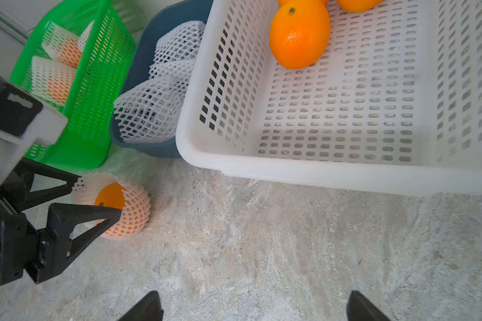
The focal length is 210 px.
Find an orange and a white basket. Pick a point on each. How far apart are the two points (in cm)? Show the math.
Orange: at (301, 24), depth: about 24.3 cm
White basket: at (420, 102), depth: about 22.4 cm
Offset across the image: about 15.5 cm
Depth offset = 24.3 - 22.4 = 1.9 cm
Total distance = sqrt(offset across the image^2 + depth offset^2) = sqrt(15.5^2 + 1.9^2) = 15.6 cm
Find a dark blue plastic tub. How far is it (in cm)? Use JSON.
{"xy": [191, 9], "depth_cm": 34.6}
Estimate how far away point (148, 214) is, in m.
0.32
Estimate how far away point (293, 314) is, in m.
0.22
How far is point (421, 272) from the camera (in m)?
0.19
